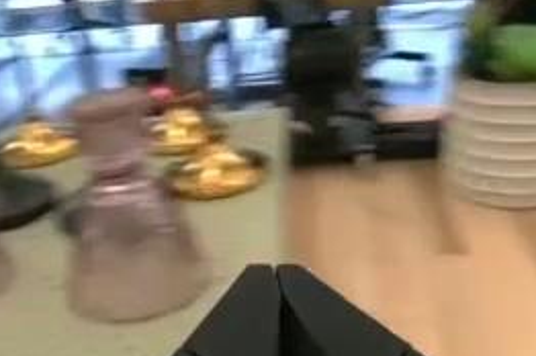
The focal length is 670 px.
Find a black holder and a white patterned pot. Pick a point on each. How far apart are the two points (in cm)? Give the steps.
Black holder: at (11, 195), depth ≈ 39.6 cm
White patterned pot: at (514, 134), depth ≈ 61.8 cm
Gap across the image ≈ 40.5 cm
Depth gap = 61.8 - 39.6 = 22.2 cm
Distance = sqrt(gap across the image^2 + depth gap^2) = sqrt(40.5^2 + 22.2^2) = 46.2 cm
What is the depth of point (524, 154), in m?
0.62
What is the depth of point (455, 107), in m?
0.66
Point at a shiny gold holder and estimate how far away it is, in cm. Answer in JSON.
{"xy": [41, 146], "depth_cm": 48.2}
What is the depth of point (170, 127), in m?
0.48
